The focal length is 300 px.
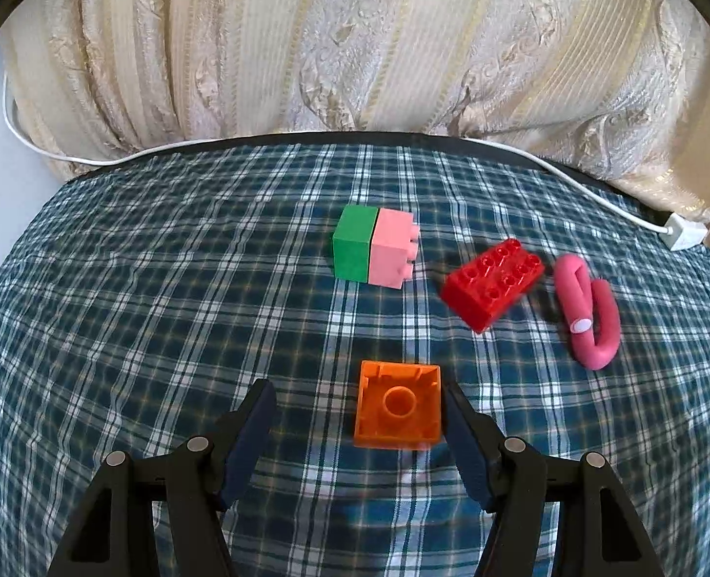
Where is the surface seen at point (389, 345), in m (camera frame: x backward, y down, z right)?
(-0.144, 0.028, 0.017)

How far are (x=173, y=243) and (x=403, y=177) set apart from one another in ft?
0.638

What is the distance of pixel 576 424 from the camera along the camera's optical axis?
0.112m

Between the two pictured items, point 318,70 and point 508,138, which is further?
point 508,138

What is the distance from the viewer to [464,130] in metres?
0.299

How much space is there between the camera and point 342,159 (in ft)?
0.880

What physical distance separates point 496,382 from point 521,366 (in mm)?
19

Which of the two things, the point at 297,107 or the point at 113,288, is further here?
the point at 297,107

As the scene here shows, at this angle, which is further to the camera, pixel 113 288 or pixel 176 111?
pixel 176 111

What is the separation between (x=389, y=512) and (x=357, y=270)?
120 mm

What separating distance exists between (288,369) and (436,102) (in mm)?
298

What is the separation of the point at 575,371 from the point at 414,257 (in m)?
0.114

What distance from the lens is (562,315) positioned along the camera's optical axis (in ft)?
0.512

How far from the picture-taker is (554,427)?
112 millimetres

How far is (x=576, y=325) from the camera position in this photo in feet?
0.425

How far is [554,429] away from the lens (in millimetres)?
111

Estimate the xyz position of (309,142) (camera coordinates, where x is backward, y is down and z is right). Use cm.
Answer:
(-29.7, -15.9, -4.9)

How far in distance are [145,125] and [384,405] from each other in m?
0.419

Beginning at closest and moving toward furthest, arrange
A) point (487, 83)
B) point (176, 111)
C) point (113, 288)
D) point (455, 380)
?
1. point (455, 380)
2. point (113, 288)
3. point (487, 83)
4. point (176, 111)

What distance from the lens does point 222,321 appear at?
0.498 ft

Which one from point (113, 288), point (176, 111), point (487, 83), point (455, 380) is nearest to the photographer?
point (455, 380)

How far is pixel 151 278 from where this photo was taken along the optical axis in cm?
17.2

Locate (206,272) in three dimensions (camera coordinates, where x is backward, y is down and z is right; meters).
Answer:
(-0.175, -0.011, -0.095)
